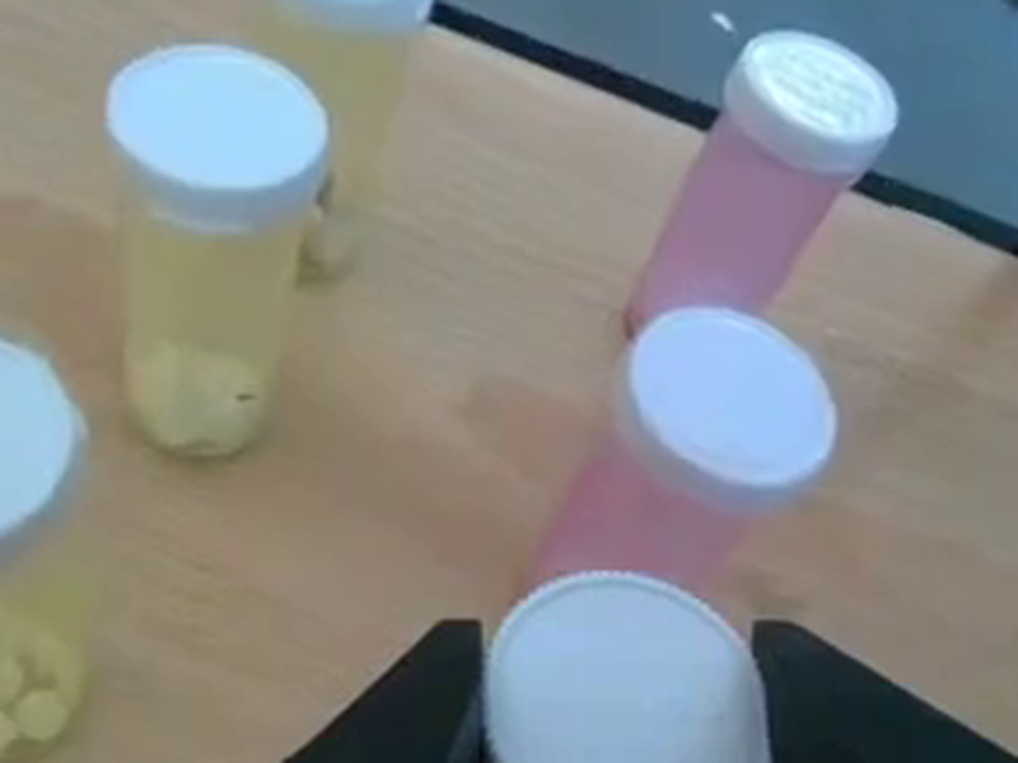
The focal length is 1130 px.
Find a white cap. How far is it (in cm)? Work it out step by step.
Location: (215, 110)
Opposite edges: (113, 140), (327, 140)
Size in pixels = 327 - 113 = 214 px
Actual size: about 2.4 cm
Distance from the camera = focal length * actual size / size in pixels = 1130 * 2.4 / 214 = 12.7 cm
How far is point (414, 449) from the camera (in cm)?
19.0
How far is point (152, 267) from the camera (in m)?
0.142
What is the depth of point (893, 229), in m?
0.253
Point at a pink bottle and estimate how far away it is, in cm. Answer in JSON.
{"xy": [802, 127], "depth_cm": 17.5}
